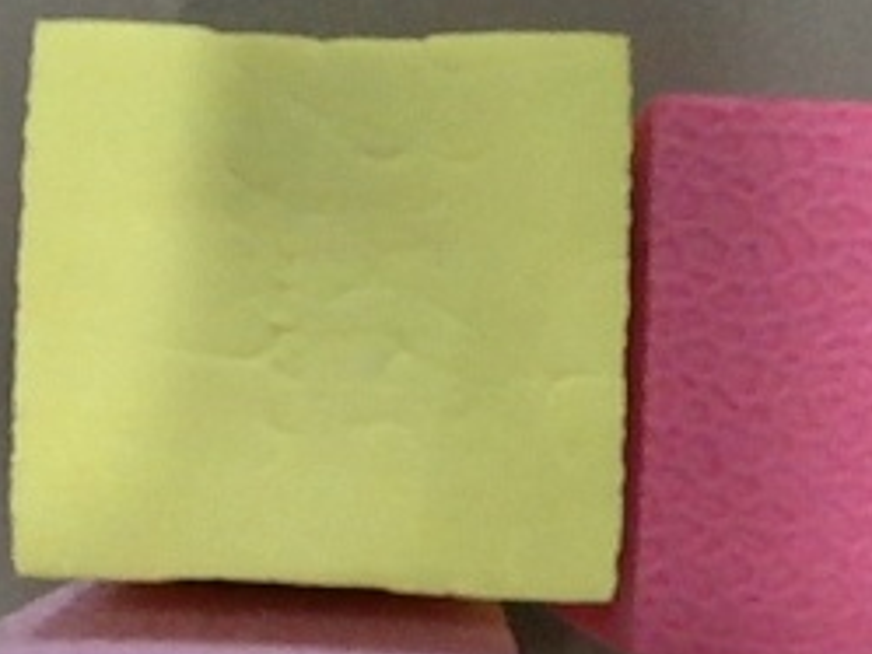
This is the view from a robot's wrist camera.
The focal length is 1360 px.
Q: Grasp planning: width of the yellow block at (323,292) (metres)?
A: Edge to edge, the yellow block at (323,292) spans 0.063 metres.
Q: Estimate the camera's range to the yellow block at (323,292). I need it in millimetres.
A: Measured from the camera, the yellow block at (323,292) is 141 millimetres away.
